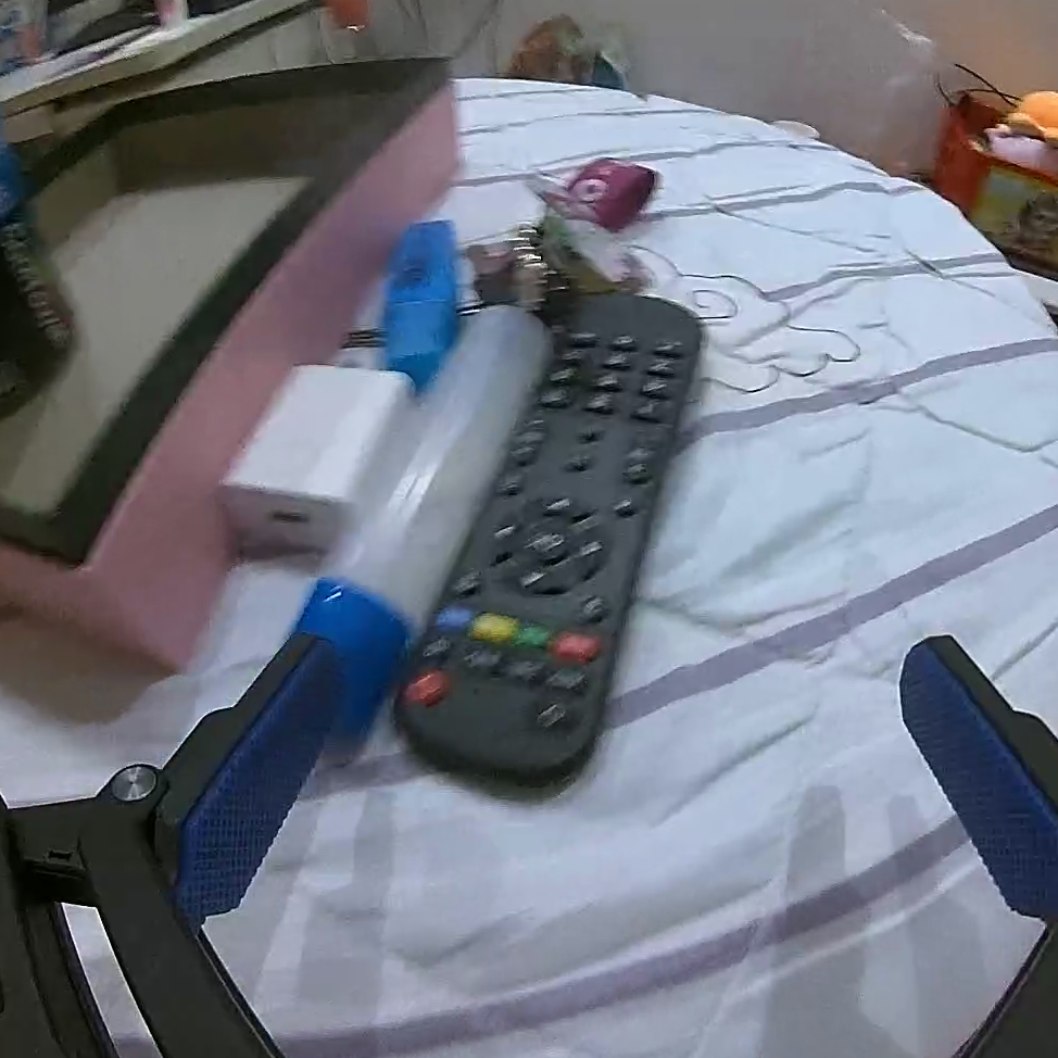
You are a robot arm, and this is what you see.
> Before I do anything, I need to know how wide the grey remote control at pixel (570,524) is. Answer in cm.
4.1 centimetres
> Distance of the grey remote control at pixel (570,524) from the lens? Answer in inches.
6.1 inches
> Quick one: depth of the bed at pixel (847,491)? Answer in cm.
17.8 centimetres
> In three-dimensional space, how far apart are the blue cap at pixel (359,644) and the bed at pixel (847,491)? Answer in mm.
131 millimetres
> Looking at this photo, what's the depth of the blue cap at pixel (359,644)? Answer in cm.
12.7 centimetres
